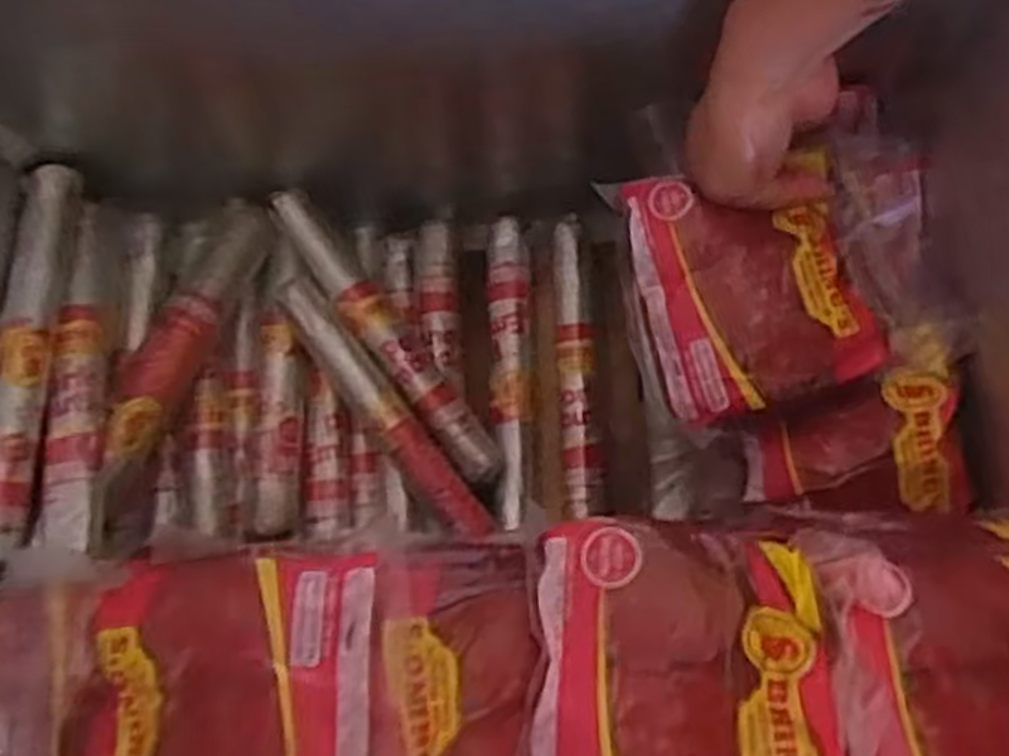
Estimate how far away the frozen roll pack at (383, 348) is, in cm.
67.2
